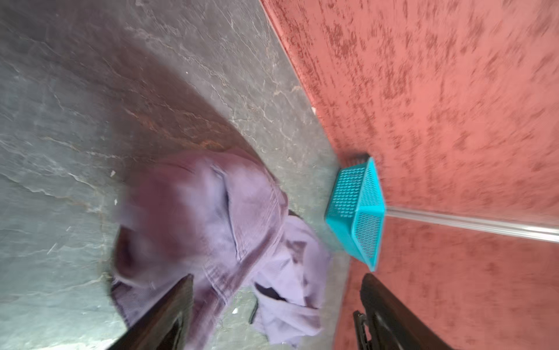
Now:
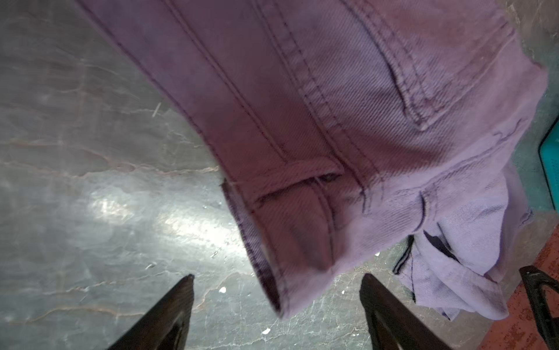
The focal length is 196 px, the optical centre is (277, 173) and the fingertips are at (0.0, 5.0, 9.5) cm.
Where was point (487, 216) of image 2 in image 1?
[285, 267]
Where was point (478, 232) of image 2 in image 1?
[286, 278]
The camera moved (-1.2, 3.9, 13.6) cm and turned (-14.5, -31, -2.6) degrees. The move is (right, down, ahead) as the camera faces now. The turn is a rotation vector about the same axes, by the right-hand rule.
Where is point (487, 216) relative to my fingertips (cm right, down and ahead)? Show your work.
Match in image 1: (285, 267)
Lens distortion: small
Corrected for the turn = (285, 267) rotated by (14.5, 31, 2.6) degrees = (396, 224)
Shift in x = 396 - 487 = -91 px
Pixels from centre = 396 - 277 = 119 px
Depth = (focal length * move right - pixels from centre * move ahead) / shift = (196 * (-1.2) - 119 * 13.6) / (-91) = (-235.2 - 1618.4) / (-91) = -1853.6 / (-91) = 20.4 cm
Right of the camera ≈ 21.9 cm
Down from the camera ≈ 4.2 cm
Offset = (right, down, depth) - fingertips = (21.9, 4.2, 20.4) - (0.0, 5.0, 9.5) = (21.9, -0.8, 10.9) cm
Would the fingertips close on that exact spot? no
